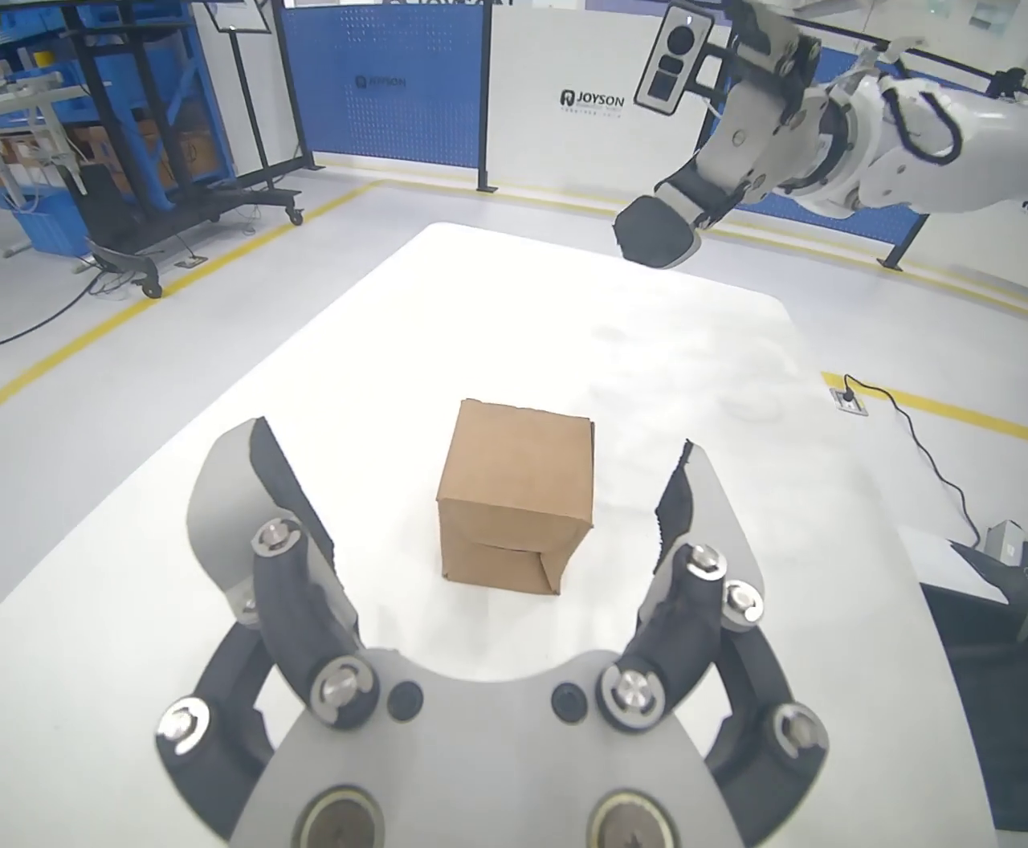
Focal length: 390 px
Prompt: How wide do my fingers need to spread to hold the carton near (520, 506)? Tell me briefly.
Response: Approximately 76 mm.

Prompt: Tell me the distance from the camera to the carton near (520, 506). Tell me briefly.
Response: Looks like 186 mm.

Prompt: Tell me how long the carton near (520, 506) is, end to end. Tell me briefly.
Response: About 112 mm.

